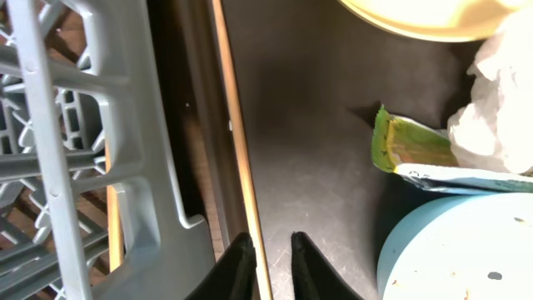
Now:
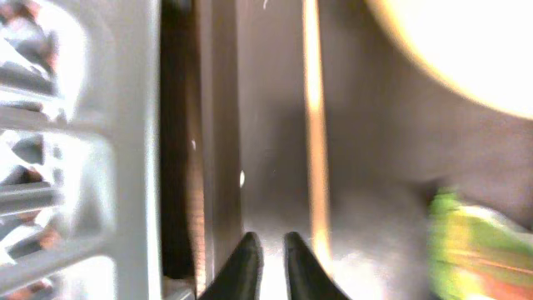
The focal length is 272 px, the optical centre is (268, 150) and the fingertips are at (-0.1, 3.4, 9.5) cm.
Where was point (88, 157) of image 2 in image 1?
[120, 106]
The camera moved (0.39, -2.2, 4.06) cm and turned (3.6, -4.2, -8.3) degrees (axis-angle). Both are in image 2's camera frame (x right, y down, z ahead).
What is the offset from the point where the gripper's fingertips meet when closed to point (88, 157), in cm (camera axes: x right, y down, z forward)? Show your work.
Match in image 1: (120, 106)
Lens distortion: small
Without the rotation = (120, 106) rotated by (-3.6, 4.2, 8.3) degrees = (152, 106)
Disparity in x = 152 - 88 = 64 px
Pixels from centre = 152 - 268 = -116 px
Depth = (focal length * move right - pixels from centre * move ahead) / disparity = (272 * 0.39 - (-116) * 4.06) / 64 = (106.08 - (-470.96)) / 64 = 577.04 / 64 = 9.0 cm
Right of the camera = (x - centre x) * depth / focal length = (88 - 268) * 9.0 / 272 = -6.0 cm
Down from the camera = (y - centre y) * depth / focal length = (157 - 150) * 9.0 / 272 = 0.2 cm
From the fingertips = (right, down, depth) - fingertips = (-6.0, 0.2, 9.0) - (-0.1, 3.4, 9.5) = (-5.9, -3.2, -0.5) cm
Between the fingers? no
